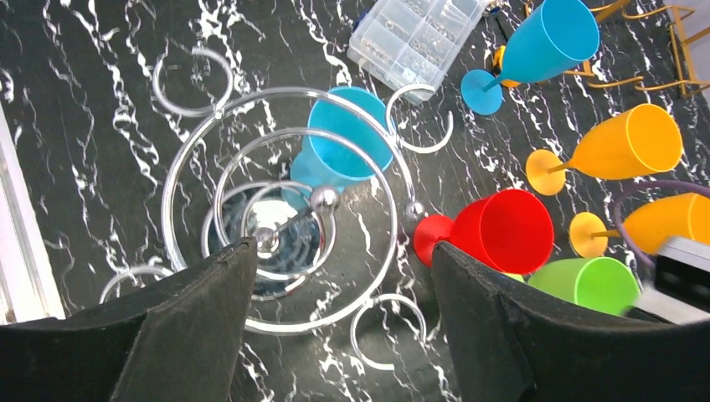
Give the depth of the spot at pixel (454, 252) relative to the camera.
Around 126 mm.
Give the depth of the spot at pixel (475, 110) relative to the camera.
Around 554 mm.
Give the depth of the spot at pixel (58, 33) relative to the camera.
Around 420 mm.
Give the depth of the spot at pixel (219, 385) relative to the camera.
Around 108 mm.
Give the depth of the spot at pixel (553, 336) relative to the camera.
Around 62 mm.
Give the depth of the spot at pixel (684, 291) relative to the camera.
Around 254 mm.
